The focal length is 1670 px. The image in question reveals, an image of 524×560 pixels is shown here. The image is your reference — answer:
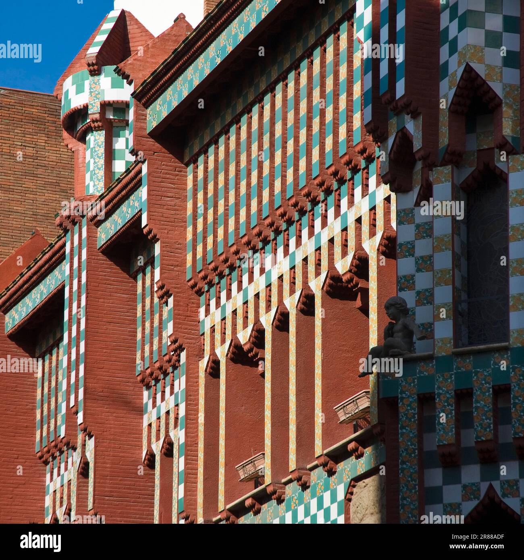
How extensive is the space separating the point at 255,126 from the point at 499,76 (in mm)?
7229

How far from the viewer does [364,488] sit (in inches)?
905

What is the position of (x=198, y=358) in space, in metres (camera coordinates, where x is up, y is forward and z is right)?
(-1.38, 29.28, -1.12)

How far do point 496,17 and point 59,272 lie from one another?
16.2 metres

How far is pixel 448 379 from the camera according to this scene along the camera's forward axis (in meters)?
21.2

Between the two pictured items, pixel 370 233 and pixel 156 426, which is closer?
pixel 370 233

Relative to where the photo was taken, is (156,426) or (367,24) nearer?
(367,24)

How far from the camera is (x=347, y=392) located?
24.8m

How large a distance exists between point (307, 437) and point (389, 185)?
439 cm

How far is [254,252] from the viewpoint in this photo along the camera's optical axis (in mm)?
27641

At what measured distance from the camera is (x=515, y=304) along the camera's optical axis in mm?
20766

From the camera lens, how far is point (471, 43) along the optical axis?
72.1 ft

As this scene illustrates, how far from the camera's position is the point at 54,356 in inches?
1465

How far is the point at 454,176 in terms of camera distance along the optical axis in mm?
22031

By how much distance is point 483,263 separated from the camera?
21922 mm

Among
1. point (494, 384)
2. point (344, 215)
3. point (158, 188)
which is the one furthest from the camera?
point (158, 188)

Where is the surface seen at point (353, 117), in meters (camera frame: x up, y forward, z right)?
(2.43, 24.95, 1.36)

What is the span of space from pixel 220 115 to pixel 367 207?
6.14m

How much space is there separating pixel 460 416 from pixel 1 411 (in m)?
19.2

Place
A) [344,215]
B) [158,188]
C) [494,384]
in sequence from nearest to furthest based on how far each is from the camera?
[494,384]
[344,215]
[158,188]

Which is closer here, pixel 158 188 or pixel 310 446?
pixel 310 446

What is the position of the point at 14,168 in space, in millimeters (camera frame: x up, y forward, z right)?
(2988, 44688, -6605)

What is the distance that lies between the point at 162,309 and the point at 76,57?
9.88m
